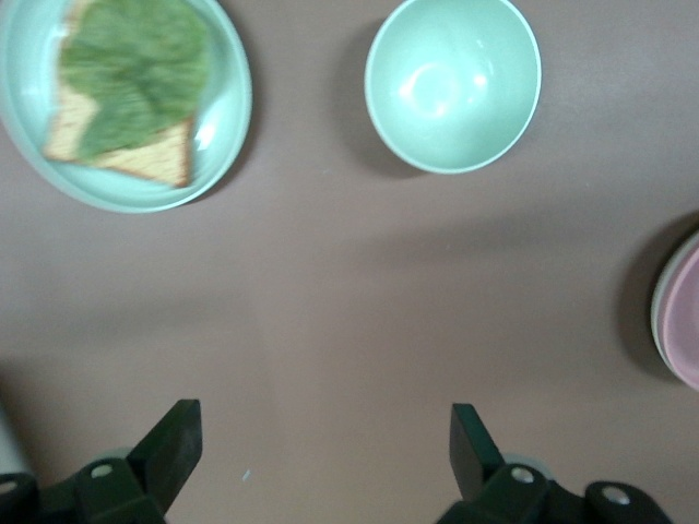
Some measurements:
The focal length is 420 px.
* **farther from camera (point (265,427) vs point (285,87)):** point (265,427)
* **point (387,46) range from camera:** 33.1 cm
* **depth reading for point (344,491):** 47.8 cm
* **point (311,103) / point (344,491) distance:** 41.4 cm
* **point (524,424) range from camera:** 46.5 cm
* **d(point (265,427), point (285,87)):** 34.1 cm
